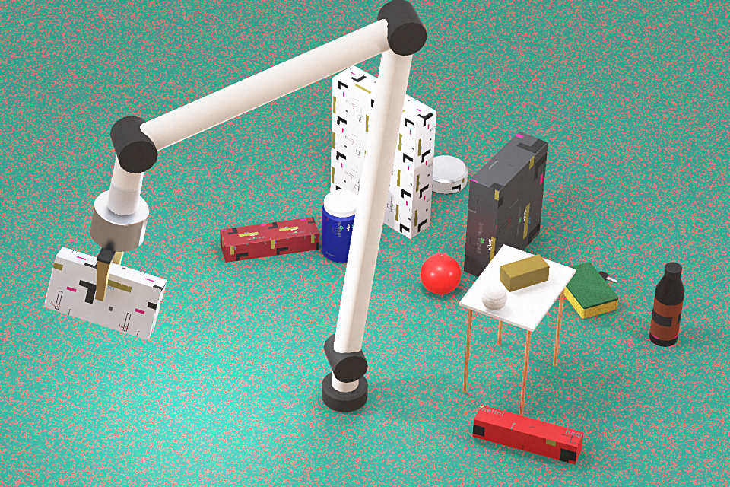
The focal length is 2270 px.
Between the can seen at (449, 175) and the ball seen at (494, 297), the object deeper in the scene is the can.
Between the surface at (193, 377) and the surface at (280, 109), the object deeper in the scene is the surface at (280, 109).
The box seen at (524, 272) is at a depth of 380 cm.
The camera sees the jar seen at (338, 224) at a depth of 412 cm.
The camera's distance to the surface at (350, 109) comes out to 418 cm.
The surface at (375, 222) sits 364 cm from the camera.
